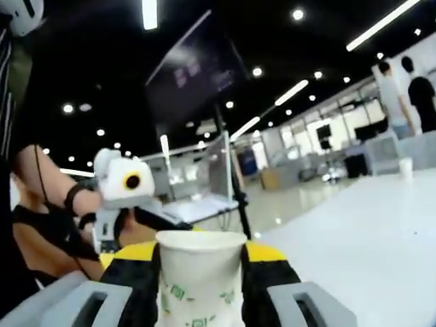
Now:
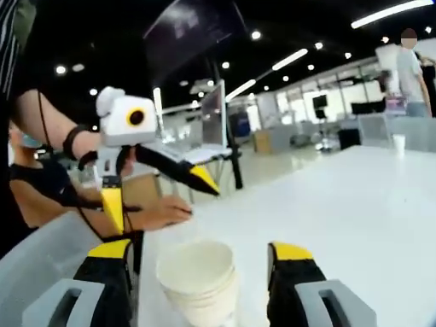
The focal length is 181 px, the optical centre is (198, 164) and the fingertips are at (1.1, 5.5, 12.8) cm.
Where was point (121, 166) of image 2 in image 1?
[120, 227]
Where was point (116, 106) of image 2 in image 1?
[112, 169]
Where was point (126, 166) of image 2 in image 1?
[126, 226]
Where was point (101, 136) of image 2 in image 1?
[100, 197]
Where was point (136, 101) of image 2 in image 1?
[132, 163]
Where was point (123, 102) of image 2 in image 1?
[119, 165]
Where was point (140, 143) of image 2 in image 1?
[138, 206]
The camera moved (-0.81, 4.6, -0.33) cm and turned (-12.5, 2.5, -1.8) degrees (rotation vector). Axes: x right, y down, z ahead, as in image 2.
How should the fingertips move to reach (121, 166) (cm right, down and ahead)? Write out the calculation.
Match in image 1: (120, 227)
Lens distortion: too large to triangulate
Estimated depth ≈ 23.6 cm
Right of the camera ≈ -10.7 cm
Down from the camera ≈ 0.4 cm
Offset = (right, down, depth) - fingertips = (-10.7, 0.4, 23.6) - (1.1, 5.5, 12.8) = (-11.8, -5.1, 10.8) cm
Between the fingers? no
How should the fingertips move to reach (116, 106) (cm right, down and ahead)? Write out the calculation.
Match in image 1: (112, 169)
Lens distortion: too large to triangulate
Estimated depth ≈ 21.6 cm
Right of the camera ≈ -11.0 cm
Down from the camera ≈ -7.8 cm
Offset = (right, down, depth) - fingertips = (-11.0, -7.8, 21.6) - (1.1, 5.5, 12.8) = (-12.1, -13.3, 8.8) cm
Between the fingers? no
